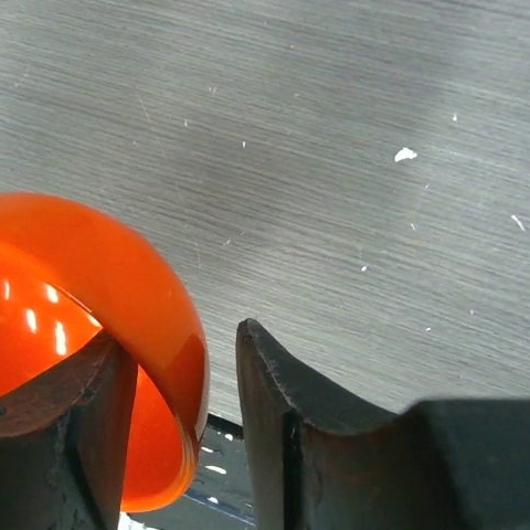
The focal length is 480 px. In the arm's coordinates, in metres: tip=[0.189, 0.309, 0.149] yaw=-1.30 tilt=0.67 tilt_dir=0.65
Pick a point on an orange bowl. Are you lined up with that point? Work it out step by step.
Orange bowl: pixel (62, 275)
Going straight down, the gripper lands at: (185, 329)
Gap right in the image: about -0.016 m
Gap up in the image: about 0.027 m
Image right, in the arm's axes = (cos(yaw), sin(yaw)) = (cos(-1.30), sin(-1.30)) = (0.267, -0.964)
Image up, in the arm's axes = (-sin(yaw), cos(yaw)) = (0.964, 0.267)
Move = gap right * image right + gap up * image up = -0.016 * (0.267, -0.964) + 0.027 * (0.964, 0.267) = (0.022, 0.023) m
Target = tip + move = (0.189, 0.309) + (0.022, 0.023) = (0.211, 0.332) m
Length of the move = sqrt(0.022^2 + 0.023^2) = 0.032 m
Lined up (within 0.02 m)? 0.032 >= 0.02, so no
